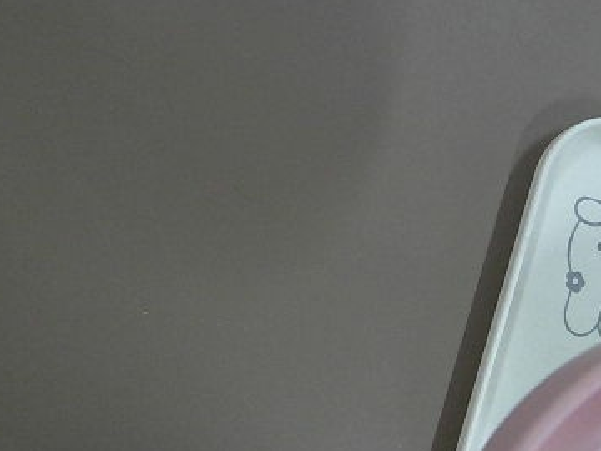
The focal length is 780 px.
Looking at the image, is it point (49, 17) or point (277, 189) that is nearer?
point (49, 17)

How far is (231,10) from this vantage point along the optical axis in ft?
0.999

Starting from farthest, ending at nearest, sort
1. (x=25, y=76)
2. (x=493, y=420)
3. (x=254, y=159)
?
(x=493, y=420), (x=254, y=159), (x=25, y=76)

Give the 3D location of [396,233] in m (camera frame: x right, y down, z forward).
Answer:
(0.041, 0.003, 0.328)

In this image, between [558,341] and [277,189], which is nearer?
[277,189]

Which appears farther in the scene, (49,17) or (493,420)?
(493,420)

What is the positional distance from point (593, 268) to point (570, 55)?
0.098 meters

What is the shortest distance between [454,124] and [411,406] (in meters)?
0.124

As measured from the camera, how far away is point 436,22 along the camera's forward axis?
325 mm

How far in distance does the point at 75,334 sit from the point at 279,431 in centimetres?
8.9

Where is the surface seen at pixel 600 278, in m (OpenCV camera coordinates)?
(0.140, 0.025, 0.352)

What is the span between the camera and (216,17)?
30.3cm

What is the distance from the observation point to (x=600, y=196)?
34.9 cm

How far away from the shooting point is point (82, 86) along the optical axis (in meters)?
0.293

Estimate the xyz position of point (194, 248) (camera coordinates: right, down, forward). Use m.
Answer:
(-0.041, 0.009, 0.307)

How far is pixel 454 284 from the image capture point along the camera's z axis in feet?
1.103

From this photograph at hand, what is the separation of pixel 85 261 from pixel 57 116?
5.4 cm

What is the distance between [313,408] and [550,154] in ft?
0.487

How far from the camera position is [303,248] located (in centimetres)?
31.8

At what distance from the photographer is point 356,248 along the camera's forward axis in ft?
1.062

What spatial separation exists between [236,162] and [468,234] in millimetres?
106

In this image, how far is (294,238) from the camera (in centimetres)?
31.7

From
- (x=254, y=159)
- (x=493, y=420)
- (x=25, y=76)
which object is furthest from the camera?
(x=493, y=420)
